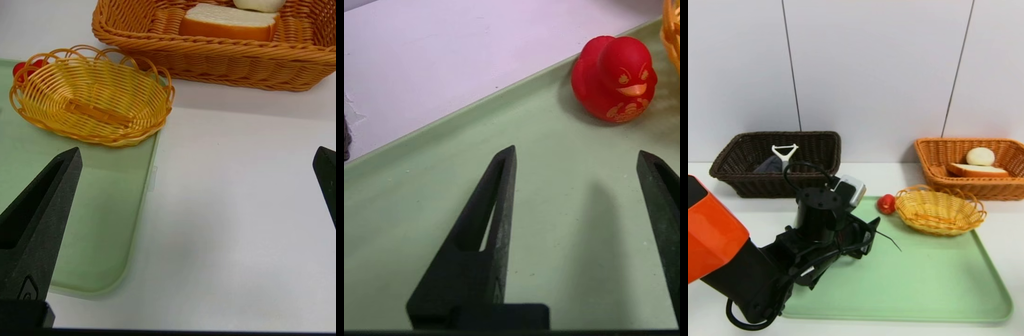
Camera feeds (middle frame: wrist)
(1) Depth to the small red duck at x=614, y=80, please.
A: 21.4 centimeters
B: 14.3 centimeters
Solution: B: 14.3 centimeters
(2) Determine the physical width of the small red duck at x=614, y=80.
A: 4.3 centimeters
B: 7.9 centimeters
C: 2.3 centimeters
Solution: A: 4.3 centimeters
